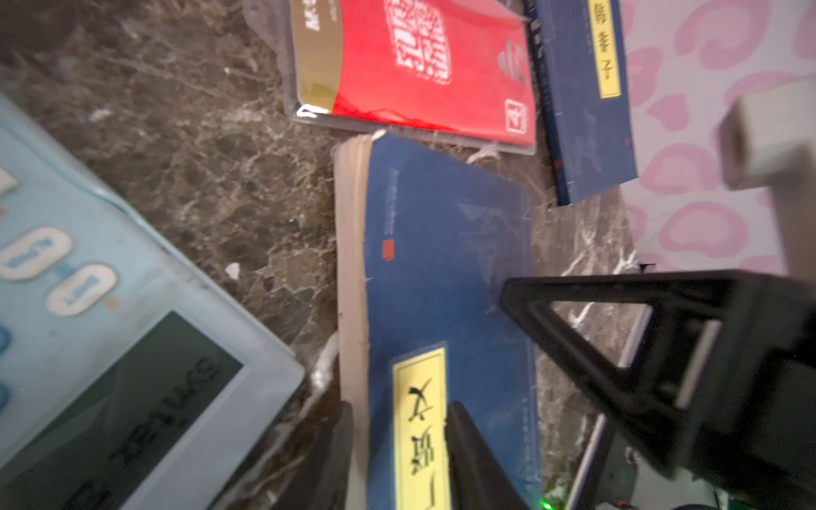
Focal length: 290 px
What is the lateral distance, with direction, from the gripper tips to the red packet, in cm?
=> right 1.4 cm
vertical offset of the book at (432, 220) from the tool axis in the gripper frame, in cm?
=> up 4.5 cm
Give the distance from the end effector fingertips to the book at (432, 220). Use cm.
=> ~7.2 cm
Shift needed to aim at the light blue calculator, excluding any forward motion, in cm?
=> left 6.0 cm and up 3.1 cm
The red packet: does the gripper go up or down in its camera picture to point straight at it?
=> up
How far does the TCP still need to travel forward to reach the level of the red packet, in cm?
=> ~9.7 cm
